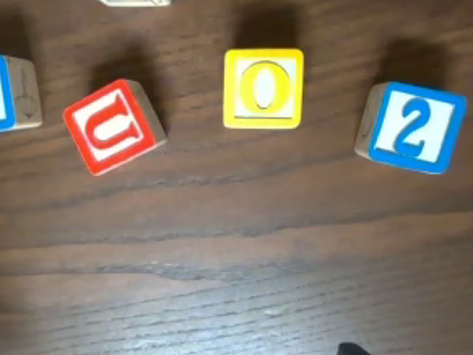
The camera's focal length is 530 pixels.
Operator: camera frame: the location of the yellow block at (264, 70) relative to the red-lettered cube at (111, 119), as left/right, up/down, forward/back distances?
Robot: 5.9 cm right / 1.7 cm up / 1.2 cm back.
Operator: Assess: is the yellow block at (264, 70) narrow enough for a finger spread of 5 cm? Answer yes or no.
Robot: Yes.
